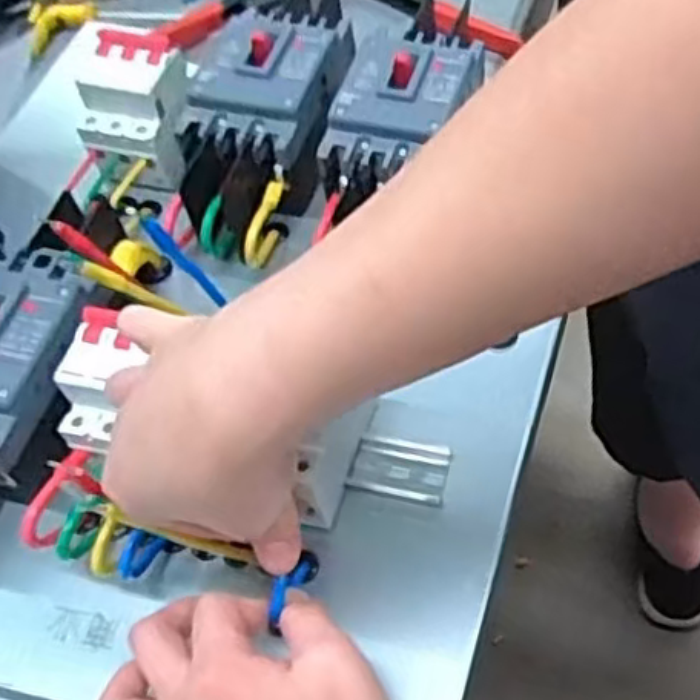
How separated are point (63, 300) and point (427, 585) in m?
0.251

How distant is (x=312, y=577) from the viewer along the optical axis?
47.4 centimetres

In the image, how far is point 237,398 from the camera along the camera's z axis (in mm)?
313

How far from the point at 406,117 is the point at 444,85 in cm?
4.0

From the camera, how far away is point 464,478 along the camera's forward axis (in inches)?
19.38

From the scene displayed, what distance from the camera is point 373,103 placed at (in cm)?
59.3

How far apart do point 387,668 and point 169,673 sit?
0.346 ft

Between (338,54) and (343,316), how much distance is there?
40.0 centimetres

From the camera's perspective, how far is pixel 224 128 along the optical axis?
24.41 inches

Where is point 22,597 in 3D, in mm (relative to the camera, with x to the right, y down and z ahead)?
(-169, 134, 496)

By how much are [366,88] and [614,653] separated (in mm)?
574

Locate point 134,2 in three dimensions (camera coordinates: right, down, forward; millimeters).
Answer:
(-175, -291, 883)

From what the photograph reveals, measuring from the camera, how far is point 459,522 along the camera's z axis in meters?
0.475

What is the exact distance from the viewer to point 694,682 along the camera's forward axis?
31.56 inches

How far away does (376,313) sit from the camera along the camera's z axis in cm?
29.4

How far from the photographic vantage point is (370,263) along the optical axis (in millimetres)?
289

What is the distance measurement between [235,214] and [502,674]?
0.507m

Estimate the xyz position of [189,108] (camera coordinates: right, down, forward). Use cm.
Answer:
(-9.5, -14.7, 62.9)
